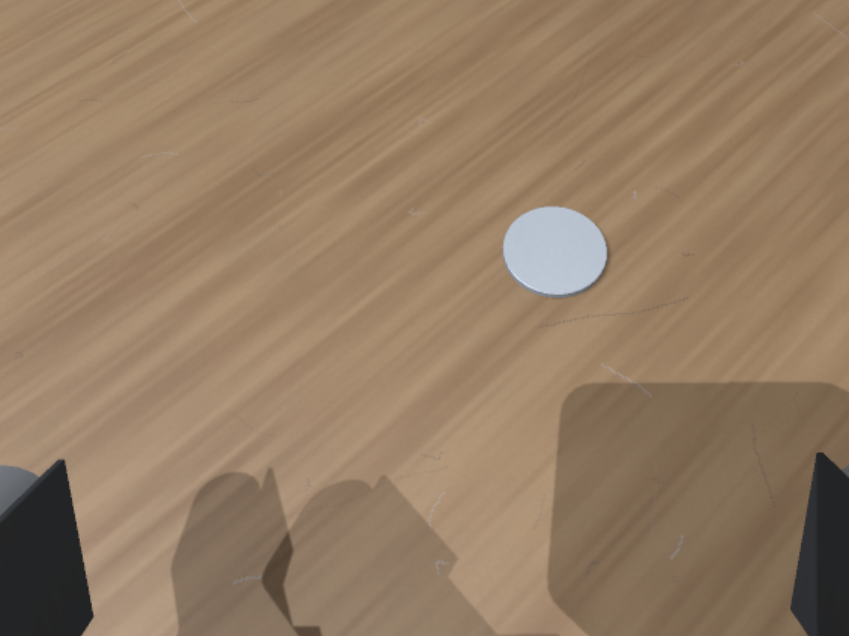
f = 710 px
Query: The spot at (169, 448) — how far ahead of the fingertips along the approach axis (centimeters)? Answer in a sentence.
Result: Ignoring sideways offset, the spot at (169, 448) is ahead of the fingertips along the tool axis by 4.7 cm.
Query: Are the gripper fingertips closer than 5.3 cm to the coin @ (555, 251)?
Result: No.
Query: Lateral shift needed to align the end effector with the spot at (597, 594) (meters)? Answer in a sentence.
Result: Taken left-right from the claw, the spot at (597, 594) is located 0.027 m right.
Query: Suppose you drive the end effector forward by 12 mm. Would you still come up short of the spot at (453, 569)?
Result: Yes.
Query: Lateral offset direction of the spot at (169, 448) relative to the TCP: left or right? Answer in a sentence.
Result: To line up with the spot at (169, 448), the gripper must shift left.
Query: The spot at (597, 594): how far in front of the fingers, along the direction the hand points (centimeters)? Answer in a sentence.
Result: The remaining forward travel before the fingers are even with the spot at (597, 594) is 2.6 cm.
